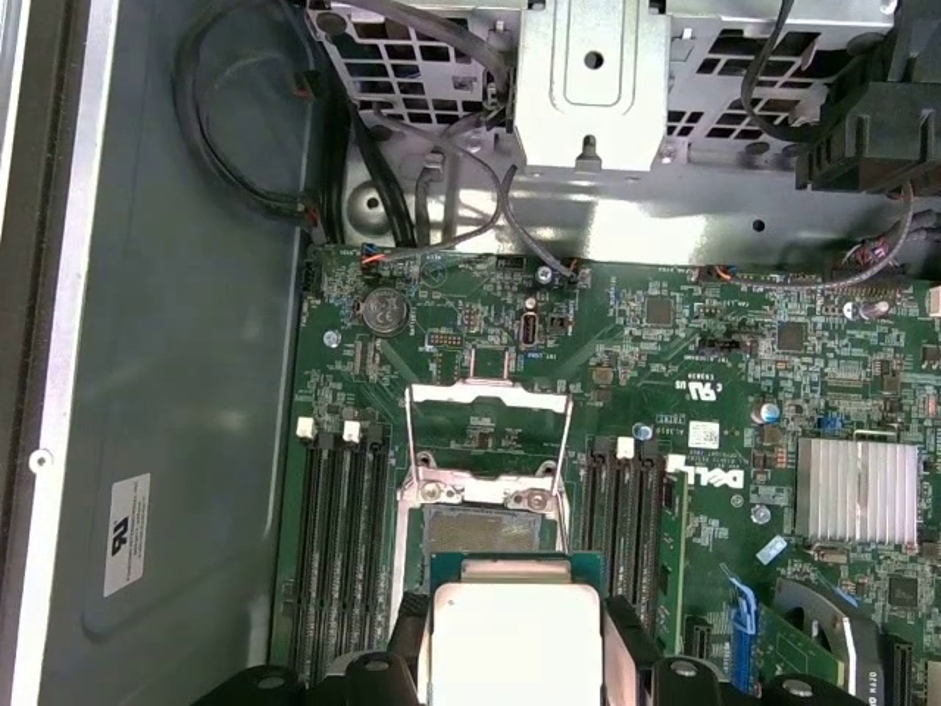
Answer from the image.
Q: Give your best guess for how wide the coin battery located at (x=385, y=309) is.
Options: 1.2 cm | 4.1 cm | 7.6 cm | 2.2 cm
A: 2.2 cm
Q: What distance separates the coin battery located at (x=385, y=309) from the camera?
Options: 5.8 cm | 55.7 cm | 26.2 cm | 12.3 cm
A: 26.2 cm
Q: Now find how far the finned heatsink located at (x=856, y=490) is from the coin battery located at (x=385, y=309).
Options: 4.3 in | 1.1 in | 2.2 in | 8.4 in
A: 8.4 in
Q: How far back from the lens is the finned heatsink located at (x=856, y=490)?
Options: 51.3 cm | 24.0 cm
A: 24.0 cm
